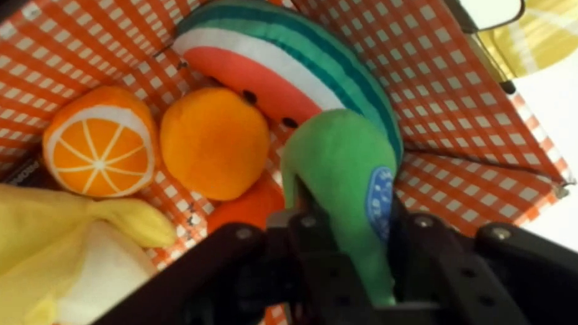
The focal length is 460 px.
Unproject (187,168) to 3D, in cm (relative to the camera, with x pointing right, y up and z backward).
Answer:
(-4.8, -0.3, -21.2)

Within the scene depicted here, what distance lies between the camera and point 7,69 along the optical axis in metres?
0.16

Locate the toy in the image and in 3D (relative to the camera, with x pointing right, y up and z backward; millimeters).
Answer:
(341, 153), at (17, 3, -152)

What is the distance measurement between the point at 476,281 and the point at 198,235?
0.18 metres

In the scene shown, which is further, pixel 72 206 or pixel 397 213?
pixel 72 206

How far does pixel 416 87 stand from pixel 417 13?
4.4 cm

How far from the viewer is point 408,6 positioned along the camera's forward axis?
185 mm

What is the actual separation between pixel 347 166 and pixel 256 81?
74 mm

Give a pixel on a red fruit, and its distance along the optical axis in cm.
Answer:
(251, 208), 22.4 cm

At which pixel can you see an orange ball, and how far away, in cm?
(214,144), 20.9 cm

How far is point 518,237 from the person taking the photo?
4.83 inches

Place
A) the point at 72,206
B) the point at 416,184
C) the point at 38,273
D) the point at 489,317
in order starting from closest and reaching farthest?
the point at 489,317 < the point at 38,273 < the point at 72,206 < the point at 416,184

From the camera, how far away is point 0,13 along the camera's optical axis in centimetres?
21.6

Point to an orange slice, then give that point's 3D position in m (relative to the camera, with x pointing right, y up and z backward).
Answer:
(99,153), at (-0.087, 0.004, -0.202)

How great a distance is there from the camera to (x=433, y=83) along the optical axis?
20.7 centimetres

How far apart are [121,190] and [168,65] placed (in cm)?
7.2

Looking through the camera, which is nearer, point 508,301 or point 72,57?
point 508,301

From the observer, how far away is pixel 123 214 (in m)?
0.22

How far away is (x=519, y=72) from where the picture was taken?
18.6 cm

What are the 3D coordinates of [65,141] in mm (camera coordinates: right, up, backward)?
(-102, 9, -200)

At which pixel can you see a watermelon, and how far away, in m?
(282,56), 0.196 m

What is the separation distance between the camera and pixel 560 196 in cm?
19.0
